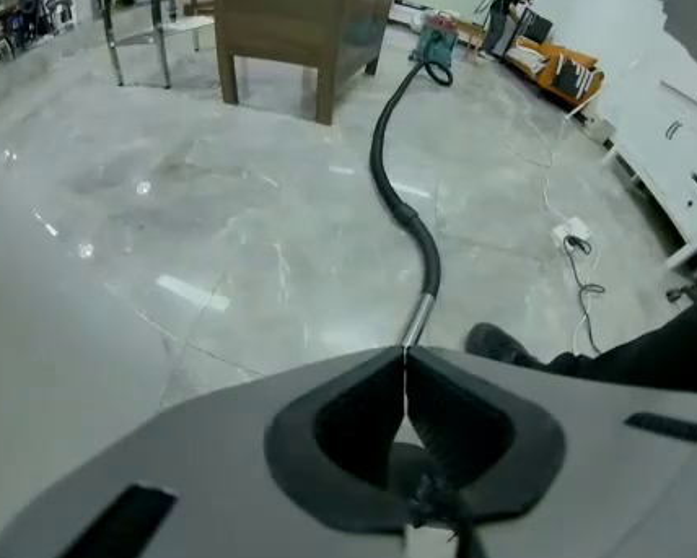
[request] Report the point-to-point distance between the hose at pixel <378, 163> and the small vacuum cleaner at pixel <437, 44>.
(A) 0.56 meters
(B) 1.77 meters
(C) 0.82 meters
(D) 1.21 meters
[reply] B
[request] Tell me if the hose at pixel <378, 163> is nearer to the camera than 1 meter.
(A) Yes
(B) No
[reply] A
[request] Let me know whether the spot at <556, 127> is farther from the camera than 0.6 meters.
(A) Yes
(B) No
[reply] A
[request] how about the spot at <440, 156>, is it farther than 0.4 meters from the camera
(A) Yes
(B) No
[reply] A
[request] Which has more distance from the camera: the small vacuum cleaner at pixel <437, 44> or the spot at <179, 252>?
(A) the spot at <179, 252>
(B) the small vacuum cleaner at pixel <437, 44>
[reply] B
